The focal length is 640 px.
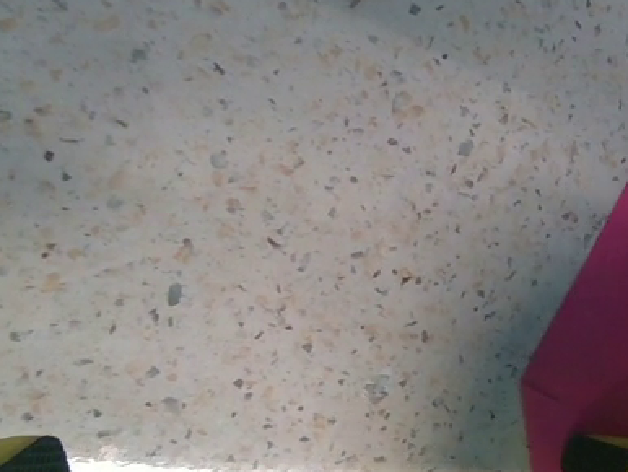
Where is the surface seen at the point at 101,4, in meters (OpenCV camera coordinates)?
(-0.044, -0.049, 0.136)

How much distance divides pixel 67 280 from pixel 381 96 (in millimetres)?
86

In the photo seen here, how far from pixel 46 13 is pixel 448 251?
11.3cm

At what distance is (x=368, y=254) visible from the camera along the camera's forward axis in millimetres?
169

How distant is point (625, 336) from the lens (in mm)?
207

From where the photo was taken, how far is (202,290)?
15.6 centimetres

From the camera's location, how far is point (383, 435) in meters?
0.183

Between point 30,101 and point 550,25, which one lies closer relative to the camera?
point 30,101

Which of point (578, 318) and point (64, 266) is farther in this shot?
point (578, 318)

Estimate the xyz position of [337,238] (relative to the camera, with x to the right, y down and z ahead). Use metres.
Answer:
(0.006, 0.001, 0.165)

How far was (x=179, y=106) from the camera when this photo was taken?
145mm

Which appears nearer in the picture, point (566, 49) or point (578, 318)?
point (566, 49)

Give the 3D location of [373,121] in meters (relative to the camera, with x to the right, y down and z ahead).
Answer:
(0.015, -0.029, 0.161)

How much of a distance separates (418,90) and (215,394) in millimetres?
94

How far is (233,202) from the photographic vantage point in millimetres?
154

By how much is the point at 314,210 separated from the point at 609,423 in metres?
0.137

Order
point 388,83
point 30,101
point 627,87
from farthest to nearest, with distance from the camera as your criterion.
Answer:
point 627,87 > point 388,83 > point 30,101

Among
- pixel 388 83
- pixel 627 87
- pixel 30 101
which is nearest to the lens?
pixel 30 101

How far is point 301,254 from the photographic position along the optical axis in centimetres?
16.2

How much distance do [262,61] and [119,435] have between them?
0.096 m

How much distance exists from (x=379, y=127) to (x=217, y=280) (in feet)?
0.184

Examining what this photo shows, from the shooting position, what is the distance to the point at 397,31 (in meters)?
0.158

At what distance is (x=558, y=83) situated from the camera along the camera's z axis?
176 millimetres
